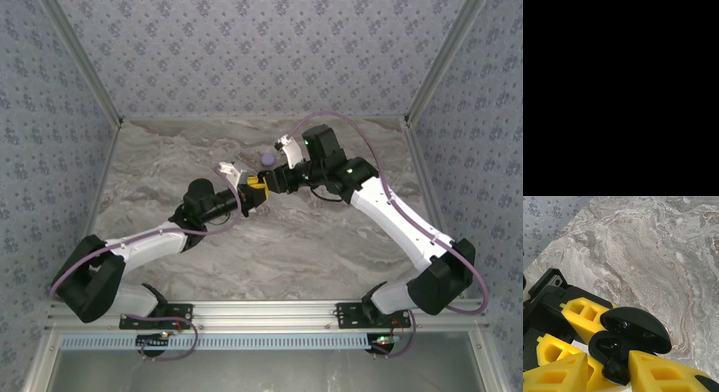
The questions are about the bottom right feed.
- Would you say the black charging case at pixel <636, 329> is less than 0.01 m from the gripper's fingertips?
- No
